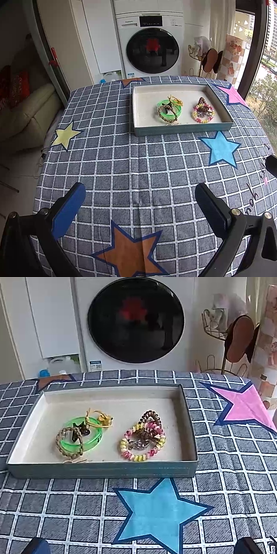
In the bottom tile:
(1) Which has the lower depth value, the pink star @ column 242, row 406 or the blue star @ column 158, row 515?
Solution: the blue star
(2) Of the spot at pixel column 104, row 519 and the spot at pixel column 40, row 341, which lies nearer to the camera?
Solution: the spot at pixel column 104, row 519
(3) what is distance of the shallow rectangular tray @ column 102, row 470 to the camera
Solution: around 347 mm
